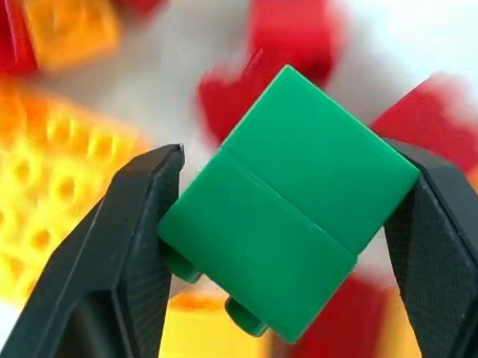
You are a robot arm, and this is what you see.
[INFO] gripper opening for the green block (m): 0.033
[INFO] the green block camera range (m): 0.077
